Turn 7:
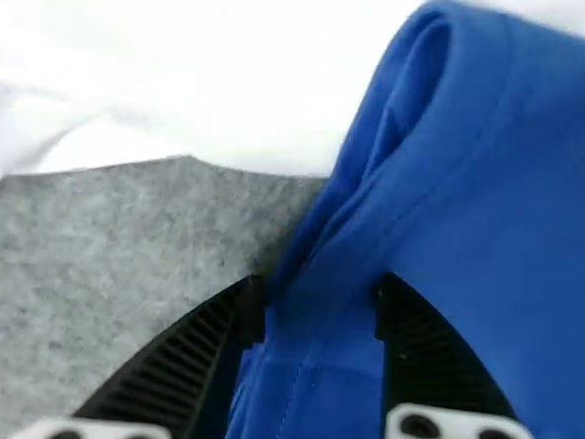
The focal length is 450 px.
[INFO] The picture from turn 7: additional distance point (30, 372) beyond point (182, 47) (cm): 4.9
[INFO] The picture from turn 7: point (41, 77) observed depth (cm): 9.3
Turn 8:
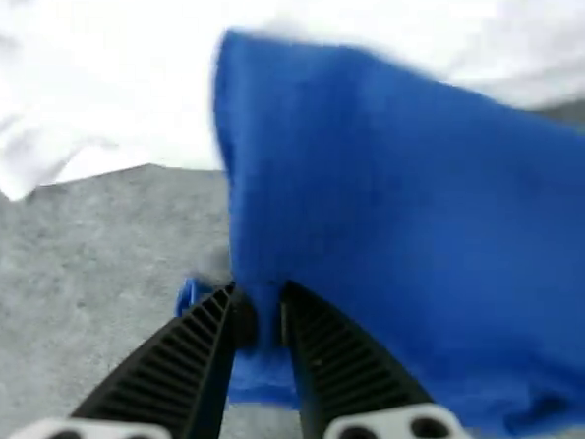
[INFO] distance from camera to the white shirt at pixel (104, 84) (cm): 14.1
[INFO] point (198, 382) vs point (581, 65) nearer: point (198, 382)
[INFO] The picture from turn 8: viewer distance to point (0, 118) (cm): 14.6
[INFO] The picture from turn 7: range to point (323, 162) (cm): 10.6
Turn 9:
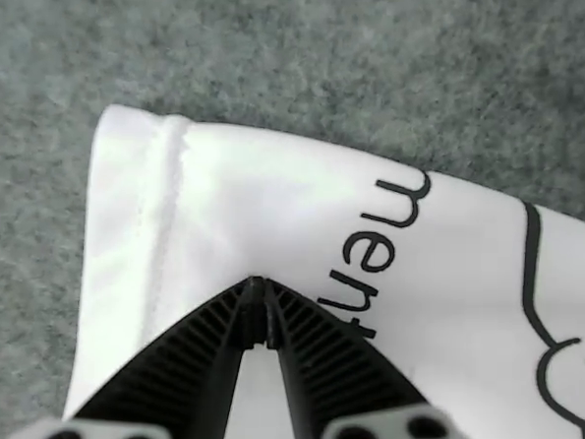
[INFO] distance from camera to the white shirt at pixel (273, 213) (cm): 10.7
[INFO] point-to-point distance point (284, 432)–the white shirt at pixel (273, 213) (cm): 6.9
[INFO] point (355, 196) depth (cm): 10.5
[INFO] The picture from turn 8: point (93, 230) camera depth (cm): 17.2
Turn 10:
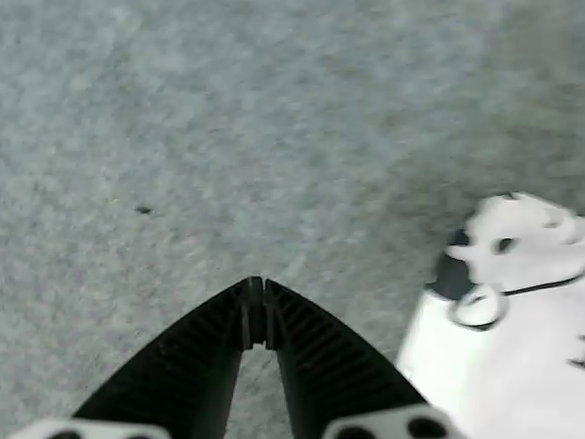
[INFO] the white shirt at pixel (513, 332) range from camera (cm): 22.5
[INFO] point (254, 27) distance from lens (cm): 19.4
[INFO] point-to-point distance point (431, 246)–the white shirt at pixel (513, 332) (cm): 6.1
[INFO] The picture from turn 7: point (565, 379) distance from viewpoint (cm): 13.9
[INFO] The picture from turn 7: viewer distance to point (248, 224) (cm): 11.4
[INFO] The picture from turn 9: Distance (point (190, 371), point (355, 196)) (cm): 5.3
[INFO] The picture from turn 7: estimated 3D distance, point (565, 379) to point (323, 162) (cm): 10.4
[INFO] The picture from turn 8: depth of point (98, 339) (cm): 20.5
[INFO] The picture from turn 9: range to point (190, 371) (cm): 9.2
